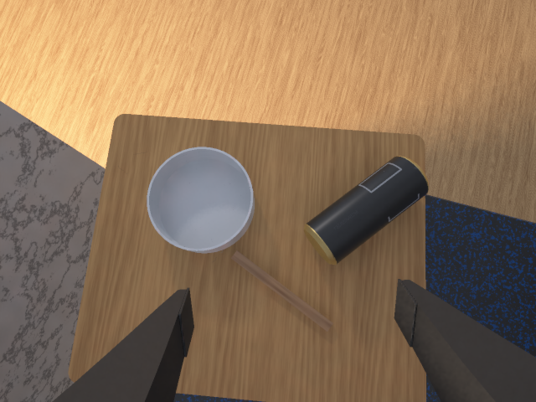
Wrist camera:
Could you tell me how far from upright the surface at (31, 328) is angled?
0°

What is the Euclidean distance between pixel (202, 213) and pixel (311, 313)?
165 mm

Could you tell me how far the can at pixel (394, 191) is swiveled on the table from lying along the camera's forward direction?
58°

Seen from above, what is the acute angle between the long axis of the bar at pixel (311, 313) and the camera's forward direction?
49°

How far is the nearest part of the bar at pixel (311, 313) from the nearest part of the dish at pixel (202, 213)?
9 mm

